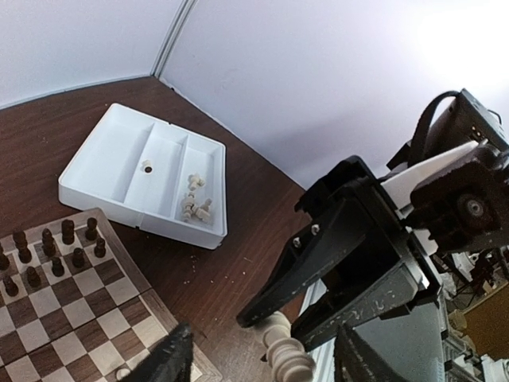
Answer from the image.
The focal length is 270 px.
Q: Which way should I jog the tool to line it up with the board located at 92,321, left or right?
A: Should be left.
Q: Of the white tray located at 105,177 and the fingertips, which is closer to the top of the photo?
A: The white tray located at 105,177 is closer to the top edge than the fingertips.
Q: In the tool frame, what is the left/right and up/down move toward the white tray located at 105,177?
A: It's 27.2 cm left and 4.6 cm down.
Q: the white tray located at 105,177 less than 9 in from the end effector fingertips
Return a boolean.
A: False
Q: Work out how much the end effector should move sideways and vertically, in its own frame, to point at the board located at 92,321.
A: Move the gripper 18.9 cm left and 13.3 cm down.
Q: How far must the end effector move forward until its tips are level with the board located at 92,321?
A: Approximately 9.2 cm.
